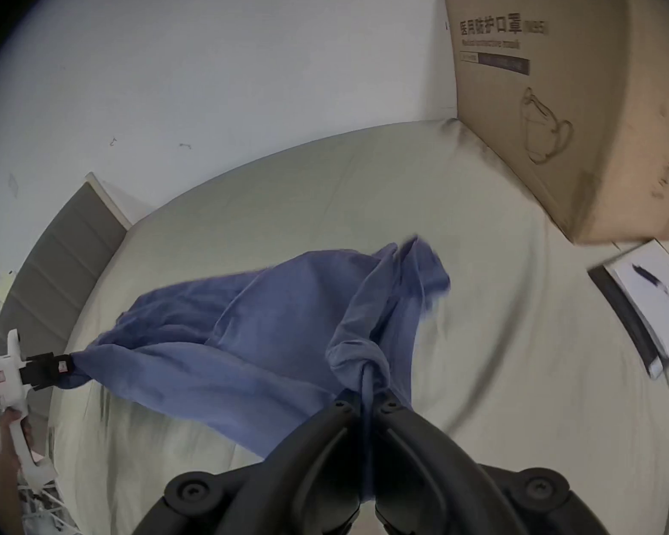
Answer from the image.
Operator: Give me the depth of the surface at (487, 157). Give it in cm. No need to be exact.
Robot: 41 centimeters
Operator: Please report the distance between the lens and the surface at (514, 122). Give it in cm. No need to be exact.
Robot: 31 centimeters
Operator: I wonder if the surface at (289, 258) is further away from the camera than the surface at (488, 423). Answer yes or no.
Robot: Yes
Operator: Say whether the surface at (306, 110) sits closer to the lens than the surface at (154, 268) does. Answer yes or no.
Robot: No
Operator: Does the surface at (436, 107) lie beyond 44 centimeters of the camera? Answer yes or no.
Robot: Yes
